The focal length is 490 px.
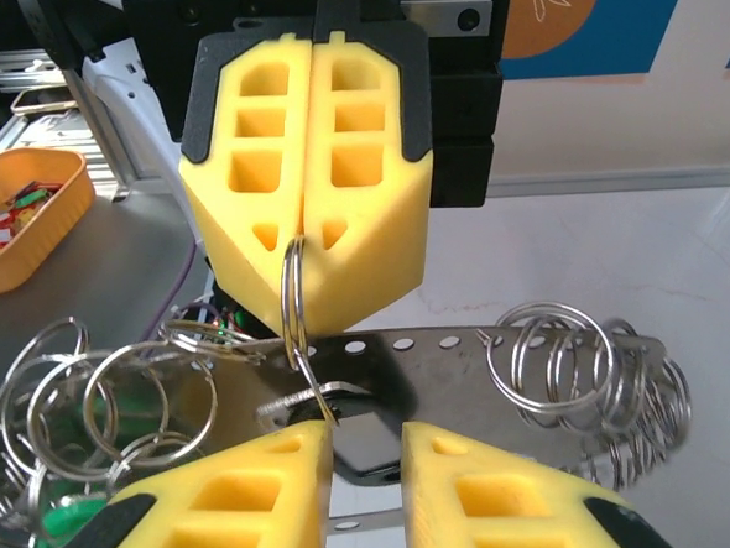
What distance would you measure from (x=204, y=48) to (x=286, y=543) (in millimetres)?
99

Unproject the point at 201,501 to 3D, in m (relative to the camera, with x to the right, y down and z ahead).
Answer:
(-0.022, 0.030, 0.065)

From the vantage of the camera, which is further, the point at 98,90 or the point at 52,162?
the point at 52,162

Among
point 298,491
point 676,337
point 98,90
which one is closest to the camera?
point 298,491

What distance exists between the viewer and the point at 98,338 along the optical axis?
563 millimetres

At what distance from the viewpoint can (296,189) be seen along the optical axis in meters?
0.089

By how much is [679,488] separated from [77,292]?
0.693 m

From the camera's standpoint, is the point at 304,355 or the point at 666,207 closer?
the point at 304,355

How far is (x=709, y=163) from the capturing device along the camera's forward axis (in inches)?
31.89

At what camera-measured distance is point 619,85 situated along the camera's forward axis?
699mm

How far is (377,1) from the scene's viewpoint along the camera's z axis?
11.2cm

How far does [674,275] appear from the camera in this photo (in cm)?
60.3

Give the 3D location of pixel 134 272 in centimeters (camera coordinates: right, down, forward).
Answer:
(-30.2, -0.1, 63.1)

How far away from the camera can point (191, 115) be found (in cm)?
9.7

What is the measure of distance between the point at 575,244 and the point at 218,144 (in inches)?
24.79

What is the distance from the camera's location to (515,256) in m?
0.633

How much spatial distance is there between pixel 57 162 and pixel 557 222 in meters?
0.738

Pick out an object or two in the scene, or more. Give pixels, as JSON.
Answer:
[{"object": "large thin grey metal hoop", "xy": [292, 297]}]
